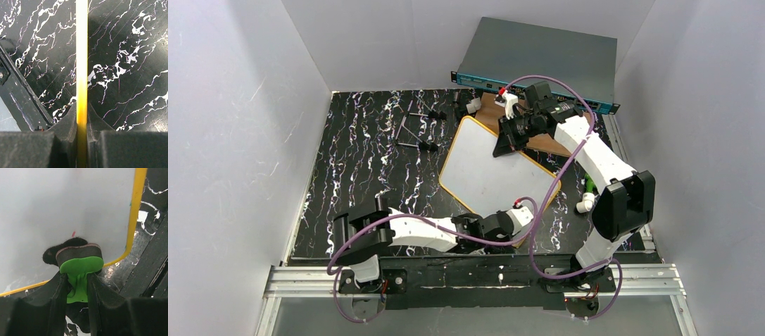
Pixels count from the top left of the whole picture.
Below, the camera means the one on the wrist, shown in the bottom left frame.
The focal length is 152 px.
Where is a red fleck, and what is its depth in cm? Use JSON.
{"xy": [73, 233], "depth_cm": 12.2}
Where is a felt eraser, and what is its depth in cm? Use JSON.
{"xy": [78, 255], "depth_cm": 12.1}
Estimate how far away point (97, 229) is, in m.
0.122
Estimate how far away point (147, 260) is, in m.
0.172
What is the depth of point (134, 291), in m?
0.176
